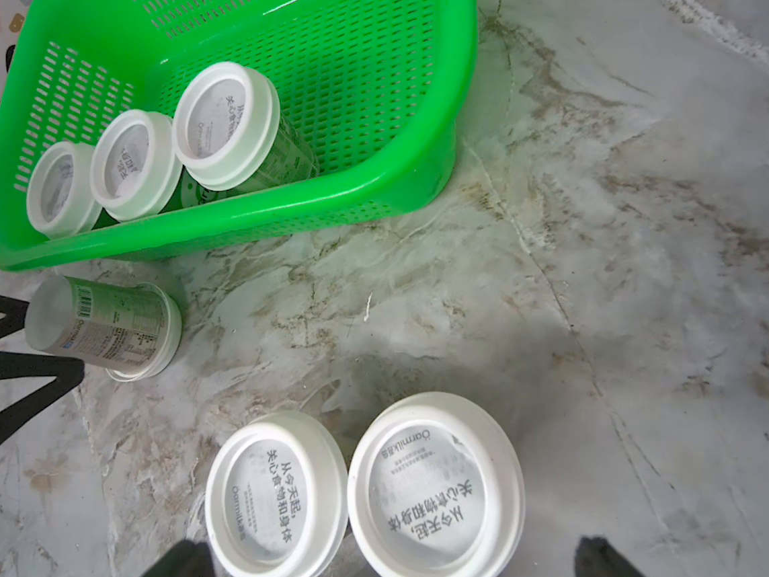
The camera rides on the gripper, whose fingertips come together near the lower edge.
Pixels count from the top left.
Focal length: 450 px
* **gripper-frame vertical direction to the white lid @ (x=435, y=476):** Down
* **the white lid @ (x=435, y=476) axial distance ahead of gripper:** 3 in
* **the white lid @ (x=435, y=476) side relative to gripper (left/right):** Right
